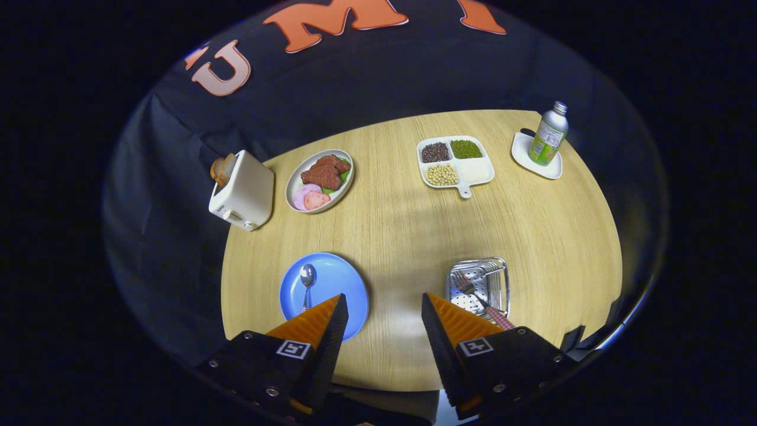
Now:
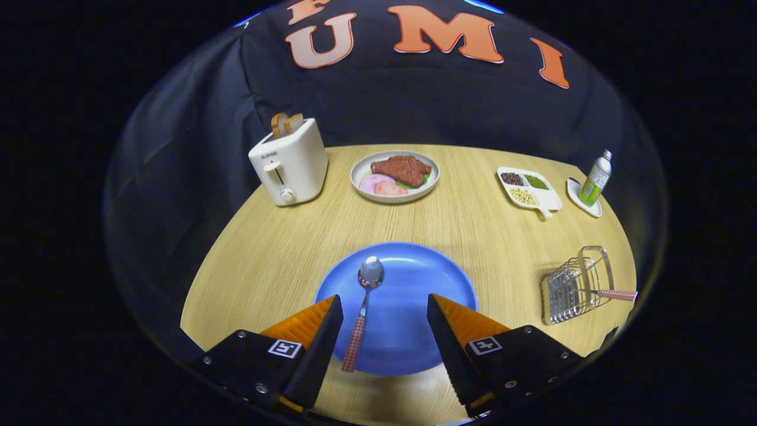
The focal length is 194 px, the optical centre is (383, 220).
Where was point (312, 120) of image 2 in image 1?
[242, 154]
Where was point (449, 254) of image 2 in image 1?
[359, 254]
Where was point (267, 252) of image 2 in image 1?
[253, 269]
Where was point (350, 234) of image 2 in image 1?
[295, 245]
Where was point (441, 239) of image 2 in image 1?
[354, 239]
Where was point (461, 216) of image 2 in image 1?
[372, 213]
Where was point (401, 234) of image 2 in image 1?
[326, 240]
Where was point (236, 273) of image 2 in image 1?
[241, 288]
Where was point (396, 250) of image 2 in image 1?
[318, 257]
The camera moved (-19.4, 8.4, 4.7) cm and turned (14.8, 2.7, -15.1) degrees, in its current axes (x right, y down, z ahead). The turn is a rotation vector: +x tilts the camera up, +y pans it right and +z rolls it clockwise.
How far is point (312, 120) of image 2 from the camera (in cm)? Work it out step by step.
Match in image 1: (242, 154)
Lens distortion: too large to triangulate
Estimated depth: about 38.3 cm
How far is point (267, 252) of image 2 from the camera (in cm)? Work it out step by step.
Match in image 1: (253, 269)
Lens distortion: too large to triangulate
Estimated depth: about 33.2 cm
